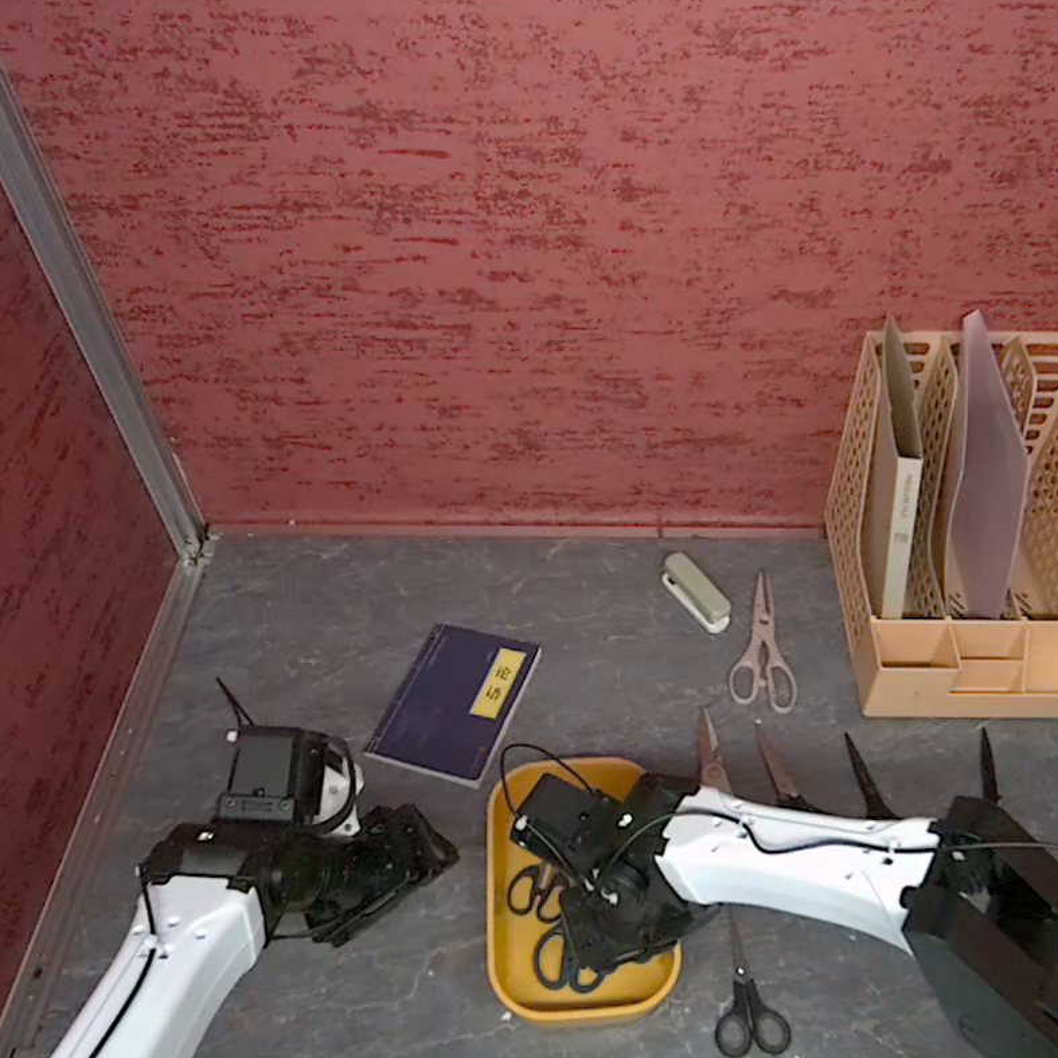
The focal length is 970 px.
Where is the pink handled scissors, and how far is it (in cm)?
(765, 674), 108.4 cm
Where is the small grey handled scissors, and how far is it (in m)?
(750, 1022), 0.853 m
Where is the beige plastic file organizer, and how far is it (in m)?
(988, 510), 1.048 m
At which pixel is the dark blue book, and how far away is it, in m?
(446, 718), 1.046 m
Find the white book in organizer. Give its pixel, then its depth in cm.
(902, 467), 88.0 cm
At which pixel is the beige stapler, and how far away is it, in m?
(682, 580), 1.147 m
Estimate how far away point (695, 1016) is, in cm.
86.2
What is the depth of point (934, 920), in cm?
49.7
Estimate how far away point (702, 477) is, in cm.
121.2
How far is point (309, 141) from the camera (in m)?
0.89
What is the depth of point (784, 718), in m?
1.06
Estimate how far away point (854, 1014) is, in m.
0.86
